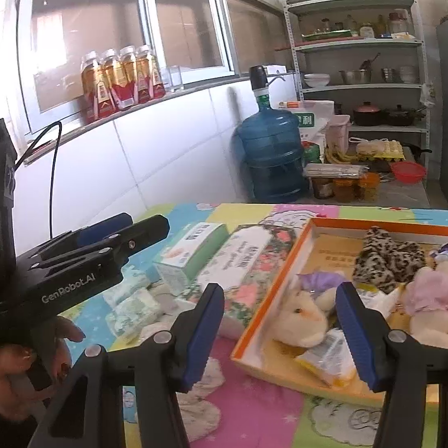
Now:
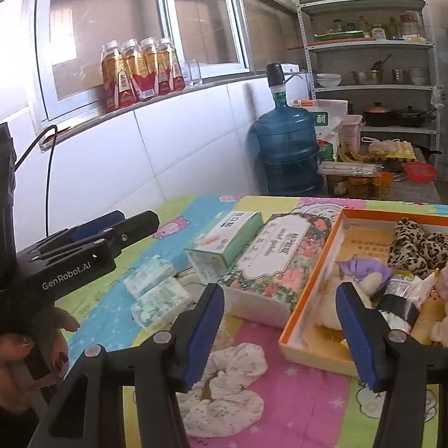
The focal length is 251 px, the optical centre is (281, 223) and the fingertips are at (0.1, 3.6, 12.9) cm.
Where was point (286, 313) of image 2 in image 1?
[241, 329]
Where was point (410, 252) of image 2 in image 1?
[376, 264]
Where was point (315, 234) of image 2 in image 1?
[276, 247]
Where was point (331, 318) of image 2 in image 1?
[288, 334]
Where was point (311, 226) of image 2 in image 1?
[273, 238]
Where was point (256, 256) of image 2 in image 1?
[215, 271]
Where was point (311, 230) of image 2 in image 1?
[272, 243]
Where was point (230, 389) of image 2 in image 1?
[187, 399]
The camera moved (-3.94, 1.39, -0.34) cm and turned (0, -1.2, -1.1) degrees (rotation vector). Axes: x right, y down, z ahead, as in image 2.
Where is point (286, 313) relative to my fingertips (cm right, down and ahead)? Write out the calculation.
Match in image 1: (241, 329)
Lens distortion: too large to triangulate
Depth ≈ 21.8 cm
Right of the camera ≈ 0.4 cm
Down from the camera ≈ 8.3 cm
From the fingertips = (right, down, depth) - fingertips = (0.4, 8.3, 21.8) - (0.1, 3.6, 12.9) = (0.3, 4.7, 8.9) cm
Between the fingers? no
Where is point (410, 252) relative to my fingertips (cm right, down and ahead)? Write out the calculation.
Match in image 1: (376, 264)
Lens distortion: too large to triangulate
Depth ≈ 25.3 cm
Right of the camera ≈ 14.5 cm
Down from the camera ≈ 3.2 cm
From the fingertips = (right, down, depth) - fingertips = (14.5, 3.2, 25.3) - (0.1, 3.6, 12.9) = (14.4, -0.4, 12.4) cm
Between the fingers? no
